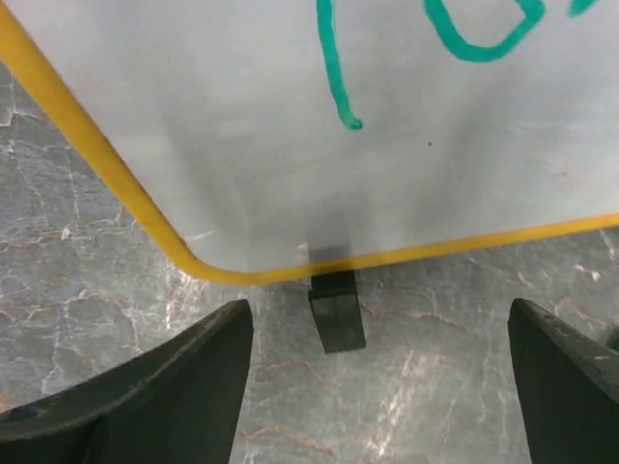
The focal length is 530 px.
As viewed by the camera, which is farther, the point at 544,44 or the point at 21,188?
the point at 21,188

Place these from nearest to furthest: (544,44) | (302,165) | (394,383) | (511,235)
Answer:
1. (544,44)
2. (302,165)
3. (511,235)
4. (394,383)

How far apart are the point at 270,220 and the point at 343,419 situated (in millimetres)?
90

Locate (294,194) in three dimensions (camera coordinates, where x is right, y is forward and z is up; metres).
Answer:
(-0.003, 0.122, 0.008)

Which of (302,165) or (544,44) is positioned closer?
(544,44)

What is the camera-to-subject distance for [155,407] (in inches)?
3.59

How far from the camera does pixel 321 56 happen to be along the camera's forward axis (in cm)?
9.1

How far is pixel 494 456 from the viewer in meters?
0.181

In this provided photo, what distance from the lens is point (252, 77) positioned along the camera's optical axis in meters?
0.094

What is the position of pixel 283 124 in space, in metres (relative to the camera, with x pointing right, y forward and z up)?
(-0.005, 0.104, 0.021)

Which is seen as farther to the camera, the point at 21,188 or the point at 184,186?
the point at 21,188

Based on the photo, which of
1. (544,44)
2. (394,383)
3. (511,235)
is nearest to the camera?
(544,44)

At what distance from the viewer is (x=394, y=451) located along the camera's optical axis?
18.4 cm

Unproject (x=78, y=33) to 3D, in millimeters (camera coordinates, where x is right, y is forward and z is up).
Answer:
(-34, 85, 30)

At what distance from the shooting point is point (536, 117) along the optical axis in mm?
106

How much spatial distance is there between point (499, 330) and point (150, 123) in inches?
5.13

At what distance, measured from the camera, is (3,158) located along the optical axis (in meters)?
0.179

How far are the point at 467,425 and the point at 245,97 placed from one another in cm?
14.2

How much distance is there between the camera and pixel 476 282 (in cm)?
17.2

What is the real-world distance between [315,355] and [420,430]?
0.047m

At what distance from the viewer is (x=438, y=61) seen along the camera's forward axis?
0.093 metres

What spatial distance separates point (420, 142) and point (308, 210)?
3.3 centimetres

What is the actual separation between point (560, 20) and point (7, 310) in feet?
0.603
